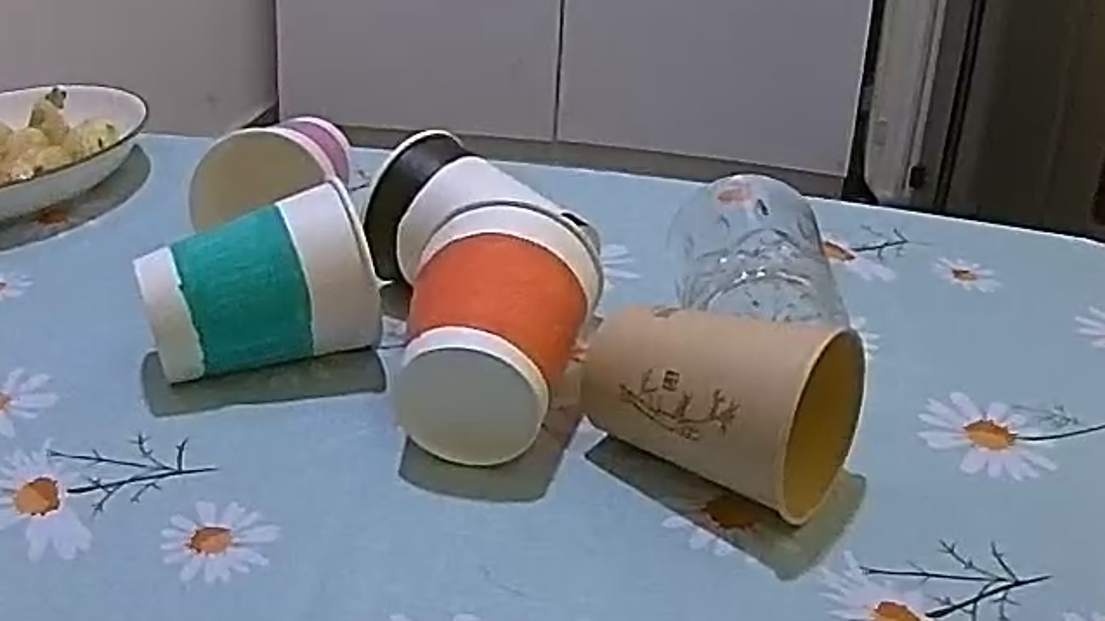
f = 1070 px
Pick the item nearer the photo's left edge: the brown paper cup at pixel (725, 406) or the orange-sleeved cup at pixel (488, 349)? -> The orange-sleeved cup
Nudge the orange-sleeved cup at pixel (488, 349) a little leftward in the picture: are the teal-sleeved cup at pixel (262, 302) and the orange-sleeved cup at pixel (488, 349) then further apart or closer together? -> Closer together
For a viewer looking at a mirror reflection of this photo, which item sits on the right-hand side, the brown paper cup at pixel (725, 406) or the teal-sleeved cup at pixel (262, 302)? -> The teal-sleeved cup
